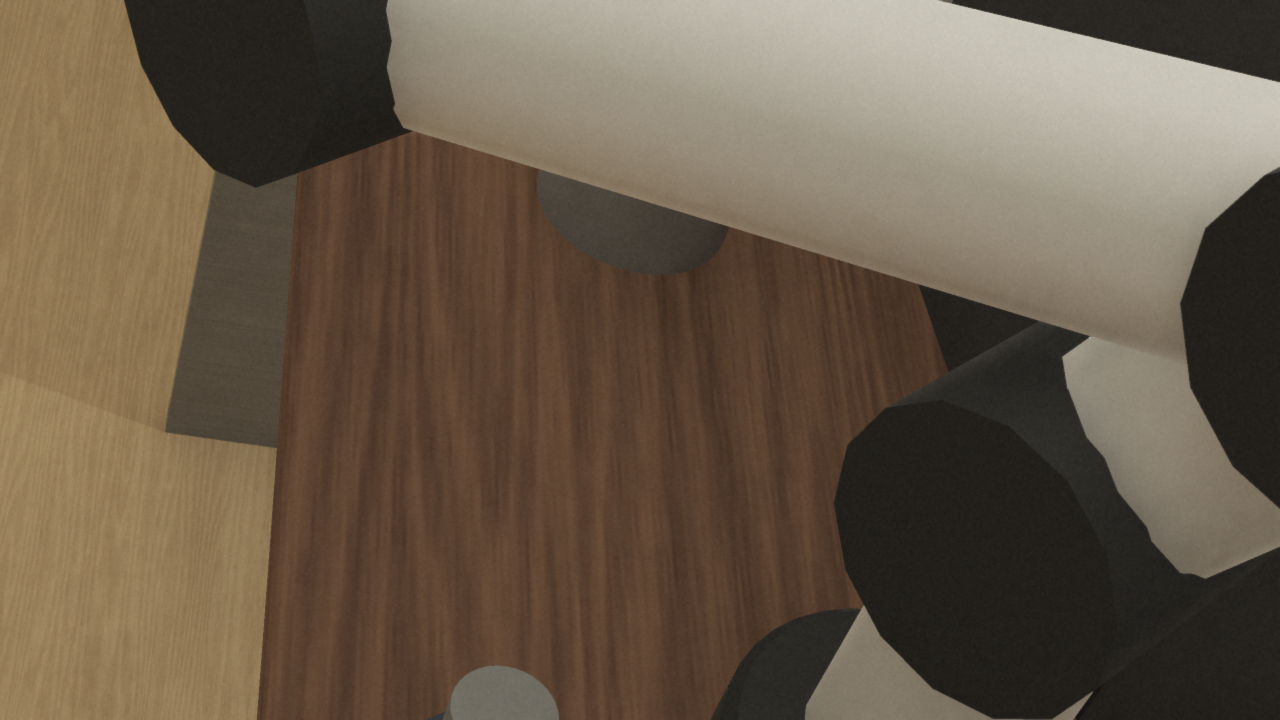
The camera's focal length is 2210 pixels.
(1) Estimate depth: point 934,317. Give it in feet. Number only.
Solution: 3.1
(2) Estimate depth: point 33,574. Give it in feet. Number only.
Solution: 5.1
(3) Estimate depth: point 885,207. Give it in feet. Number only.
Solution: 1.8
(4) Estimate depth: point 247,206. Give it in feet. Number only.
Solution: 5.0
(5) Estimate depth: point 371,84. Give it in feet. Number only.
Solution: 2.1
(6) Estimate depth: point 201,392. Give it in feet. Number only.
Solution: 5.4
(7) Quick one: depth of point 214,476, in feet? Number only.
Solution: 5.5
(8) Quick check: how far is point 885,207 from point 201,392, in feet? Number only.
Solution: 3.8
